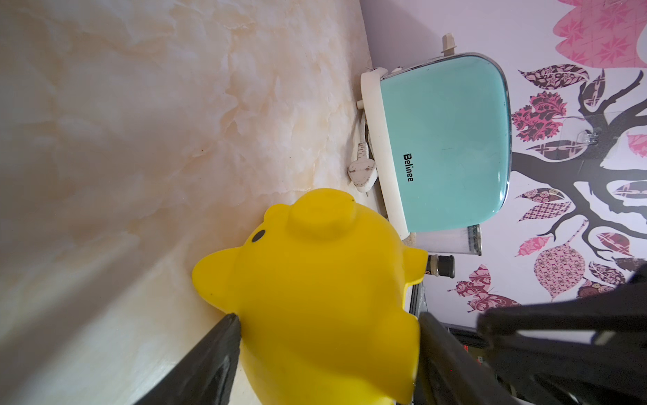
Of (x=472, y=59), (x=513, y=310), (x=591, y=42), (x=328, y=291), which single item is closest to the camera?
(x=328, y=291)

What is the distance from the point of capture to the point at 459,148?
33.9cm

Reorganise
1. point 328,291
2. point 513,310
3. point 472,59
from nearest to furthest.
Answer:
1. point 328,291
2. point 513,310
3. point 472,59

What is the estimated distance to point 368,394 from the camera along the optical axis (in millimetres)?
91

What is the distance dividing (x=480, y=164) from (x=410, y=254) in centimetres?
28.2

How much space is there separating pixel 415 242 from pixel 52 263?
20.48 inches

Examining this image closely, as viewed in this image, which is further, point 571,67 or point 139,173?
point 571,67

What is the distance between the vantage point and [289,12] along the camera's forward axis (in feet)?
0.71

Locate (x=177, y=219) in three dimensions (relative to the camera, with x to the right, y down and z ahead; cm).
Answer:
(-7.4, 0.8, 11.8)

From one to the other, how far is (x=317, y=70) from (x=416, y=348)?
25.5cm

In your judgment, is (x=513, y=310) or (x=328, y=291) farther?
(x=513, y=310)

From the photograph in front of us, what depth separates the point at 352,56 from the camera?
0.36m

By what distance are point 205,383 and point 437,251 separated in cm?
50.5

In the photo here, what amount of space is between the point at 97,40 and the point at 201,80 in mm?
45

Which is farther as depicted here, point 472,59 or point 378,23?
point 378,23

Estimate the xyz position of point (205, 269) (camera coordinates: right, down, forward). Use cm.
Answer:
(-6.3, 3.3, 12.5)

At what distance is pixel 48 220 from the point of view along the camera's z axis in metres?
0.08

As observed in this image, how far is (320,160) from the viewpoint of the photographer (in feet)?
0.81

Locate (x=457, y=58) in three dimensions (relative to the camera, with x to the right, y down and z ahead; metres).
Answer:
(0.185, -0.186, 0.314)

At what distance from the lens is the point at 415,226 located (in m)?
0.42

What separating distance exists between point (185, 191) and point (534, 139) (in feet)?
2.08

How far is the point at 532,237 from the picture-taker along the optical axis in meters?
0.57

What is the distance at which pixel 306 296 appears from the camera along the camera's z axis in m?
0.10
